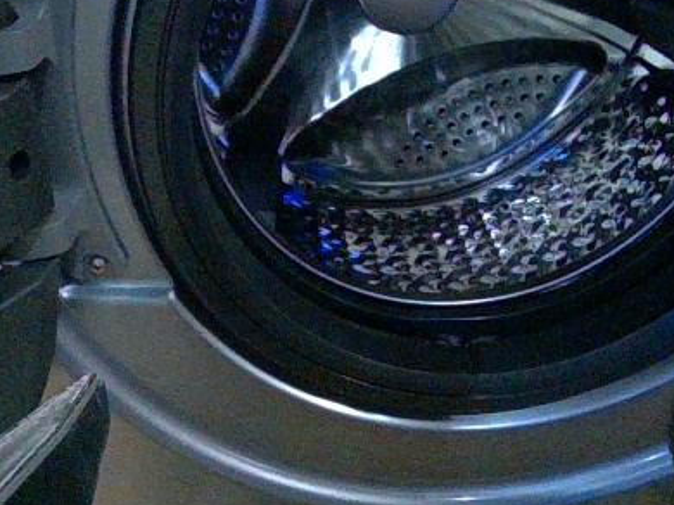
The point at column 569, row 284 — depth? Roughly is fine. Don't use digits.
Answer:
Fifty centimetres.
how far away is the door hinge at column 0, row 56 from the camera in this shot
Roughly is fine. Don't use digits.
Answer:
Twenty-seven centimetres.
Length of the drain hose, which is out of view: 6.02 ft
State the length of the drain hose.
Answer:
The drain hose is 6.02 ft long.
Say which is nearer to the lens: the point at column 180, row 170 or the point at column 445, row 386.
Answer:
The point at column 180, row 170.
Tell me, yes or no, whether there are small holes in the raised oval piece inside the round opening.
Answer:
Yes, the raised oval piece has small holes in it.
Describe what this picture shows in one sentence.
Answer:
A close-up view into the open, empty drum of a front-loading washing machine, with a black seal around the opening and part of a dark gripper at the lower left.
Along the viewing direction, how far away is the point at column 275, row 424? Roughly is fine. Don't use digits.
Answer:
Forty-three centimetres.
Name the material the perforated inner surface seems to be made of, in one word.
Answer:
Metal
